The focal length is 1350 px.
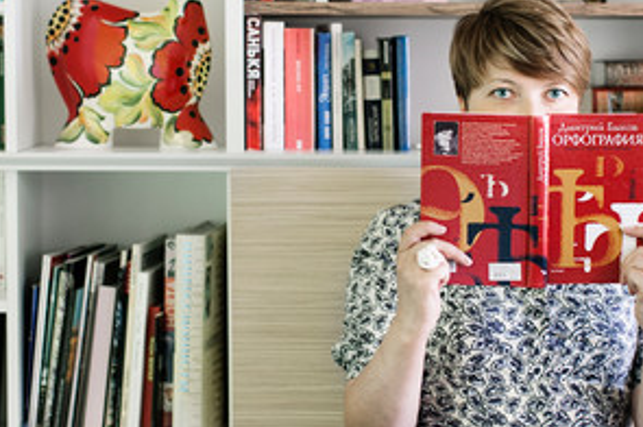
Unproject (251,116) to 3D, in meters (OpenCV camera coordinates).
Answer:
(-0.11, -0.16, 2.19)

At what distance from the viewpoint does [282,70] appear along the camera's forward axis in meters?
2.20

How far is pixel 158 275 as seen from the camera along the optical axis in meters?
2.31

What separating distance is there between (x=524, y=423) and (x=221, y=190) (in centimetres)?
98

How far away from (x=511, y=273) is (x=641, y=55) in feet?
3.04

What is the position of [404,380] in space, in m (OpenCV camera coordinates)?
(0.10, 0.20, 1.64)

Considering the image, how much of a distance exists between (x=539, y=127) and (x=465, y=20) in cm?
22

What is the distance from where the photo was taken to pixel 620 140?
165 cm

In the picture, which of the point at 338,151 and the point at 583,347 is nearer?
the point at 583,347

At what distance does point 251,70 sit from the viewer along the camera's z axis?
2.17m

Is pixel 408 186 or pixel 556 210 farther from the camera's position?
pixel 408 186

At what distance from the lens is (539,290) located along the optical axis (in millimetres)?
1729

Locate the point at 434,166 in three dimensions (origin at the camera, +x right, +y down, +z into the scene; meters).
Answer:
(0.14, -0.06, 1.67)

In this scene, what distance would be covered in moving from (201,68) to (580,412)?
93 centimetres

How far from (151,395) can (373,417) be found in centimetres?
70

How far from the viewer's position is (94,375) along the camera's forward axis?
7.47 ft

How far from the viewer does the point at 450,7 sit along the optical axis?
6.99 feet

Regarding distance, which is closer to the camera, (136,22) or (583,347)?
(583,347)

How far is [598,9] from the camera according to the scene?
2.13 meters

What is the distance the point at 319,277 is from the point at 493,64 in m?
0.57

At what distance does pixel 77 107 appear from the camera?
90.0 inches
